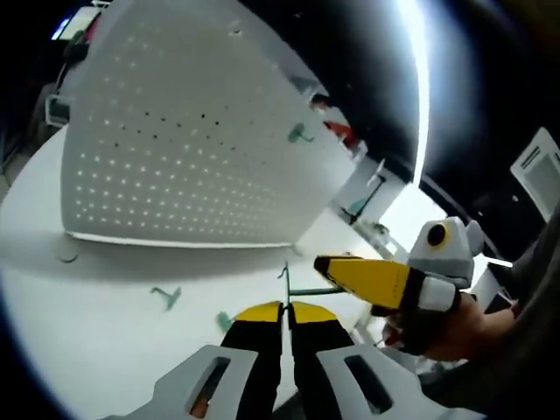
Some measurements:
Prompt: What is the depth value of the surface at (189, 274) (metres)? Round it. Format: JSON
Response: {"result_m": 0.31}

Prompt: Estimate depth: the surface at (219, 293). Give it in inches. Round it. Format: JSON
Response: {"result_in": 13}

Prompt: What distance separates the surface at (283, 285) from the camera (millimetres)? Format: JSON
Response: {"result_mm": 465}

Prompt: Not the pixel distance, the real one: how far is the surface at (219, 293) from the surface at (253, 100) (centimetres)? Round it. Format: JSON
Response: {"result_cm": 34}

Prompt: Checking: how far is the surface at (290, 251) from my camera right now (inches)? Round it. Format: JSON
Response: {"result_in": 26}

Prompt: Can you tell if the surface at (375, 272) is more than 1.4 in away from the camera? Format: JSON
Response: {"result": true}

